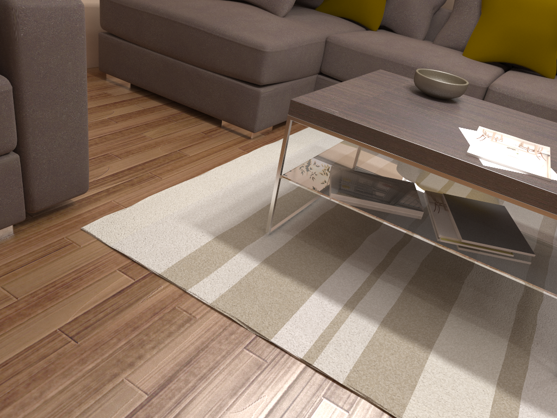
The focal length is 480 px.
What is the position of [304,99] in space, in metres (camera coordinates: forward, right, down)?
(1.66, 0.09, -0.37)

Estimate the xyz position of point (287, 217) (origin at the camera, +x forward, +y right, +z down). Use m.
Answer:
(2.03, 0.04, 0.04)

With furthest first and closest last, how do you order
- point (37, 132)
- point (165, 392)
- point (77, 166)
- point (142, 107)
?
point (142, 107)
point (77, 166)
point (37, 132)
point (165, 392)

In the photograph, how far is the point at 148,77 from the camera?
9.72 ft

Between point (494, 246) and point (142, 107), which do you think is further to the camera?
point (142, 107)

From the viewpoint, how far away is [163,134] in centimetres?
259

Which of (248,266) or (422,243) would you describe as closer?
(248,266)

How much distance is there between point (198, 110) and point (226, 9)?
2.06 ft

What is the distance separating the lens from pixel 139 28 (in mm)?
2860

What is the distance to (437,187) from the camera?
194 centimetres

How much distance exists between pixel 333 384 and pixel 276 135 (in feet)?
5.90

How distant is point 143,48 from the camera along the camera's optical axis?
2909 mm

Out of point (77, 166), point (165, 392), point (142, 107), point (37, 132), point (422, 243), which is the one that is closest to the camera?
point (165, 392)

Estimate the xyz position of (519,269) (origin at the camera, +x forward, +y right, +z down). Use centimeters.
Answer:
(150, 75, 19)

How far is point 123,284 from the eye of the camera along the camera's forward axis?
1525mm

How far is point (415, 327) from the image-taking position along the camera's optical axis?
1581 mm

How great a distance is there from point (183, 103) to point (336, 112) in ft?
5.05

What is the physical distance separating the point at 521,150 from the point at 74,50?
1.47 meters

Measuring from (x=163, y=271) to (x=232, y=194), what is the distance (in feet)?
2.05

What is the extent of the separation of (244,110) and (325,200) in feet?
2.56

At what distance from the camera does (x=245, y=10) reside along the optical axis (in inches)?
116

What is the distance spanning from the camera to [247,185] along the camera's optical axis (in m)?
2.22
